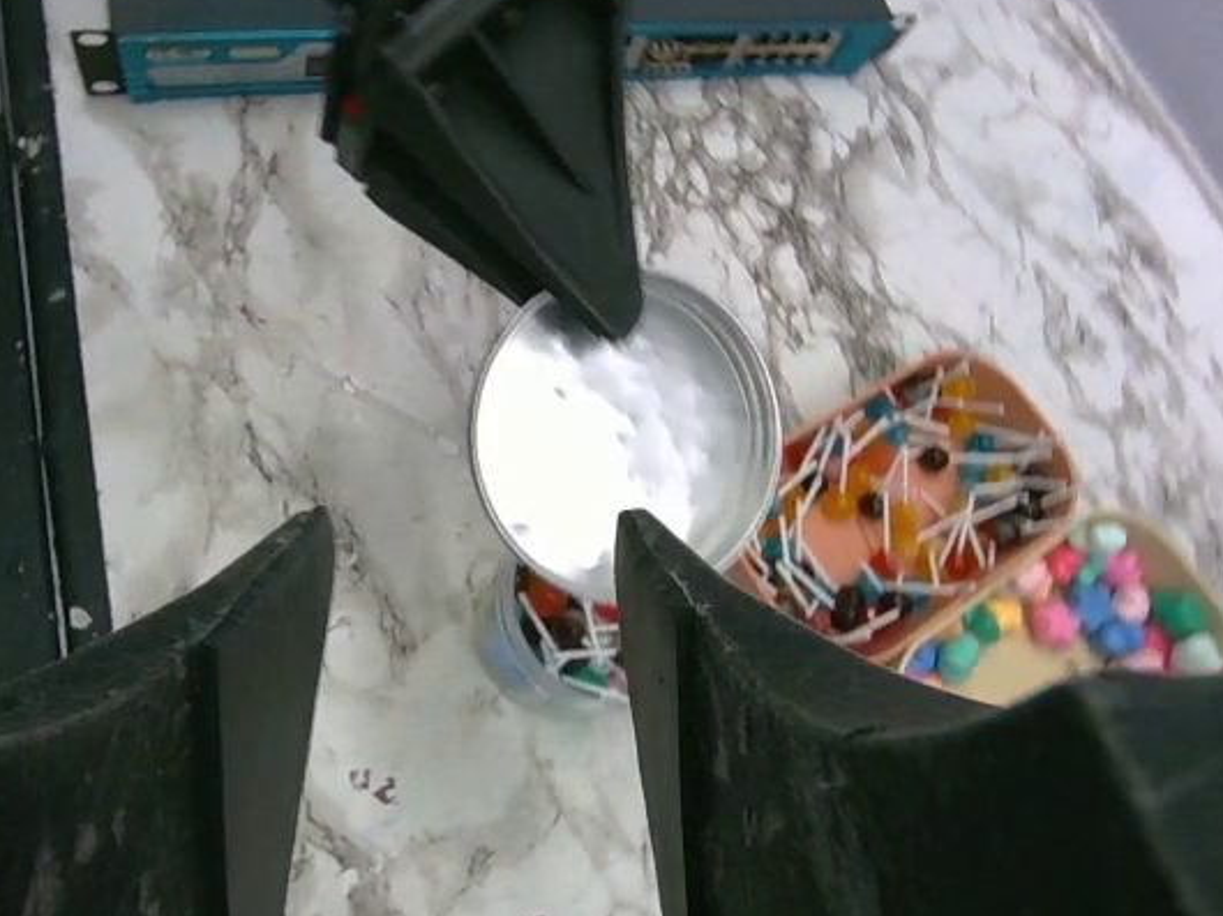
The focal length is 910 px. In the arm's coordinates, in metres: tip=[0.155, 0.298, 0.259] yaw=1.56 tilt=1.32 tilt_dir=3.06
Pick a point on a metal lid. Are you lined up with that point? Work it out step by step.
Metal lid: pixel (661, 421)
Where the gripper would land if lowered vertically: (346, 716)
Offset right in the image ≈ 0.062 m
Offset up in the image ≈ 0.052 m
Image right, in the arm's axes = (cos(yaw), sin(yaw)) = (cos(1.56), sin(1.56)) = (0.011, 1.000)
Image up, in the arm's axes = (-sin(yaw), cos(yaw)) = (-1.000, 0.011)
Move = offset right × image right + offset up × image up = 0.062 × (0.011, 1.000) + 0.052 × (-1.000, 0.011) = (-0.051, 0.063) m
Goal = tip + move = (0.155, 0.298) + (-0.051, 0.063) = (0.104, 0.361) m
Distance to move = √((-0.051)² + 0.063²) = 0.081 m
Lined up (within 0.02 m)? 0.081 ≥ 0.02, so no
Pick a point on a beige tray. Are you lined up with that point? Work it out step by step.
Beige tray: pixel (1018, 667)
Where the gripper would land if lowered vertically: (346, 716)
Offset right in the image ≈ 0.316 m
Offset up in the image ≈ 0.023 m
Image right, in the arm's axes = (cos(yaw), sin(yaw)) = (cos(1.56), sin(1.56)) = (0.011, 1.000)
Image up, in the arm's axes = (-sin(yaw), cos(yaw)) = (-1.000, 0.011)
Move = offset right × image right + offset up × image up = 0.316 × (0.011, 1.000) + 0.023 × (-1.000, 0.011) = (-0.020, 0.316) m
Goal = tip + move = (0.155, 0.298) + (-0.020, 0.316) = (0.135, 0.614) m
Distance to move = √((-0.020)² + 0.316²) = 0.317 m
Lined up (within 0.02 m)? 0.317 ≥ 0.02, so no
